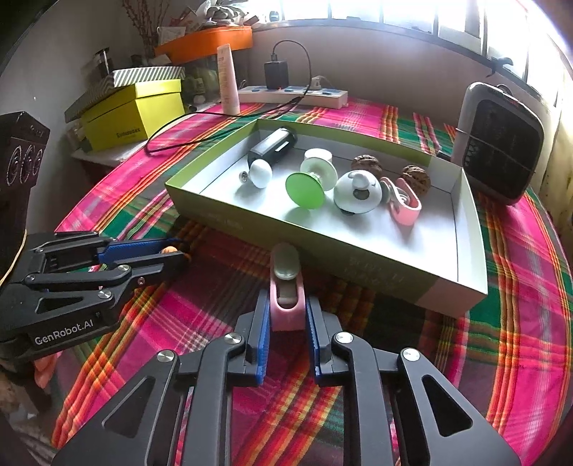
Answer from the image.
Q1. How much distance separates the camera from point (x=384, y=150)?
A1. approximately 7.5 in

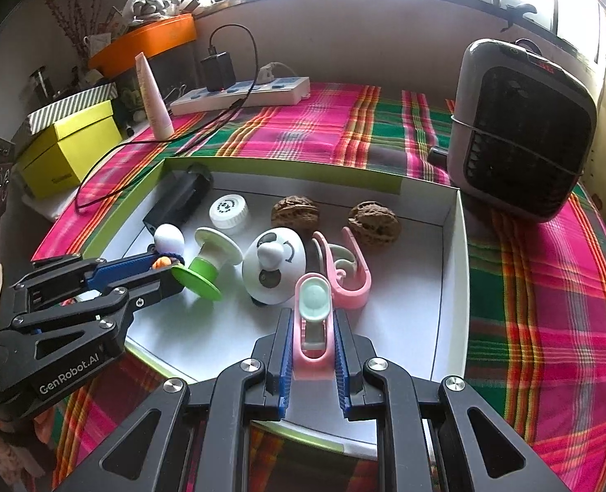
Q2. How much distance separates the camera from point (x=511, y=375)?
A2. approximately 3.6 in

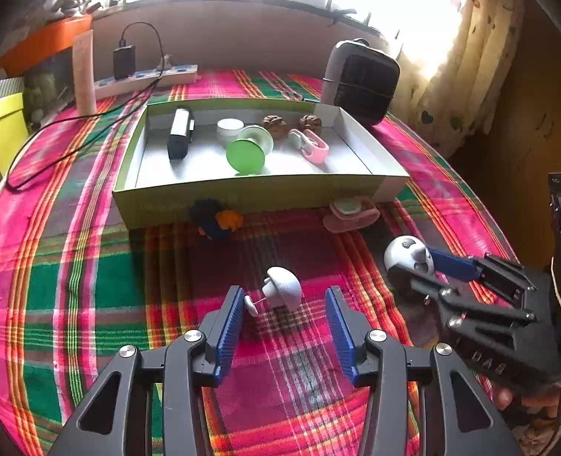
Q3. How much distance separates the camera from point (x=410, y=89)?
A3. approximately 23.4 in

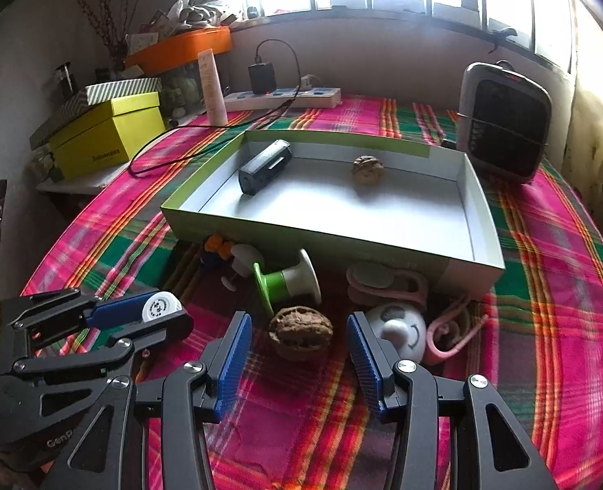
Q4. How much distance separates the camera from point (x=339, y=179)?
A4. approximately 9.1 in

